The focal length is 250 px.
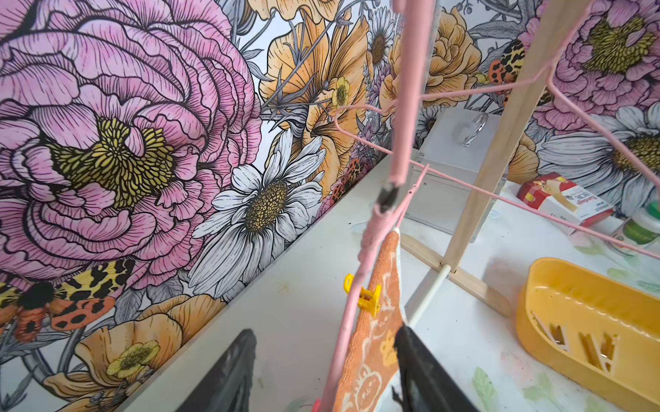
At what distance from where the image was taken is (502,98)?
24.83 inches

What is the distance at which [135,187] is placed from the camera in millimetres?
275

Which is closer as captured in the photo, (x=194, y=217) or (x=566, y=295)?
(x=194, y=217)

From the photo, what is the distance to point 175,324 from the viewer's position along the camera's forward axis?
0.400 m

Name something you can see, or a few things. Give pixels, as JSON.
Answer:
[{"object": "pink wire hanger", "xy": [407, 104]}]

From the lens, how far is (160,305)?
360 millimetres

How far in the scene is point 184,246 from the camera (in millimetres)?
352

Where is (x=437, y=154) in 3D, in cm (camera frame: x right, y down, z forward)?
(21.2, -9.7, 48.7)

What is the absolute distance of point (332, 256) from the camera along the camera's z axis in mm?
532

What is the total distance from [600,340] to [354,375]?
0.466m

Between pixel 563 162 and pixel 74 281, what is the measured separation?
946 mm

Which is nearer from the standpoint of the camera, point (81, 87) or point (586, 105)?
point (81, 87)

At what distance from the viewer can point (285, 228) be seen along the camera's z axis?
534mm

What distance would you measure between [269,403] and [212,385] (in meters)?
0.378

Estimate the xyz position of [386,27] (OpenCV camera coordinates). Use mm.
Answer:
(121, -360, 527)

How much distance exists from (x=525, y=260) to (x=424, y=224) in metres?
0.200

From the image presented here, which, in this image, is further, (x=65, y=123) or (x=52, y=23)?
(x=65, y=123)

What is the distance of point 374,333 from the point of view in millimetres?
208
